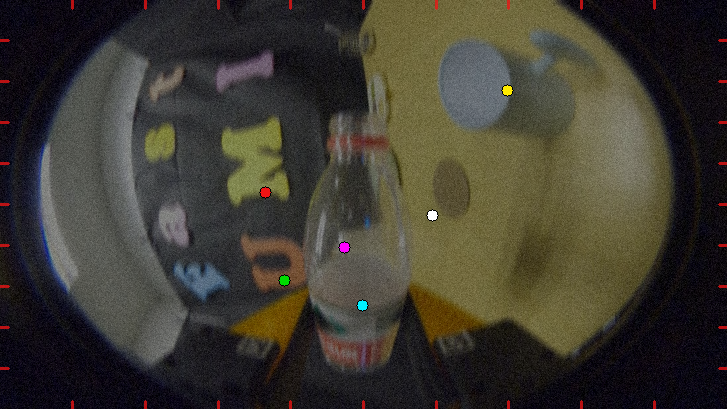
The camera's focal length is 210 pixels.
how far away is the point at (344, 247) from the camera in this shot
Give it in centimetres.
9.6

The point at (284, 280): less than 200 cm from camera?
yes

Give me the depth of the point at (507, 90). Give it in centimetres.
7.9

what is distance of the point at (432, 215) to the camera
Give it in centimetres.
41.5

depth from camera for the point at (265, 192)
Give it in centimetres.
78.9

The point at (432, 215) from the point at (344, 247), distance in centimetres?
35.1

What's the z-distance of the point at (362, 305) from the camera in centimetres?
9.5

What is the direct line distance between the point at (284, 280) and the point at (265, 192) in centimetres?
45.3

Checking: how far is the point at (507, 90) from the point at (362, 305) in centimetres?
15.3

